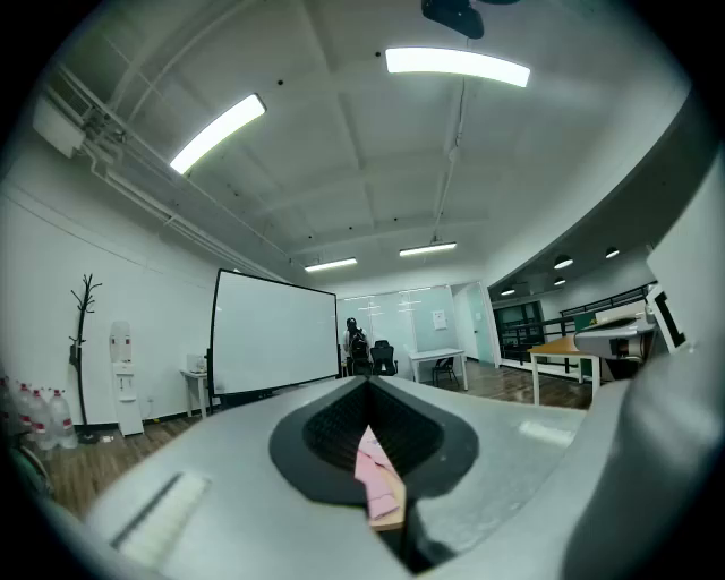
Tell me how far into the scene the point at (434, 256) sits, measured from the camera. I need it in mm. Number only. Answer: 4528
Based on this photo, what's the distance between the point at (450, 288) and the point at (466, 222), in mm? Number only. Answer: 1711
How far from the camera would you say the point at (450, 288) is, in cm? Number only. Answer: 426.6
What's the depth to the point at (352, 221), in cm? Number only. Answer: 366.2
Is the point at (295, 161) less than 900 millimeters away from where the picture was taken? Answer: No
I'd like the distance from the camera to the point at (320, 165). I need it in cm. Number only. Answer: 229.6
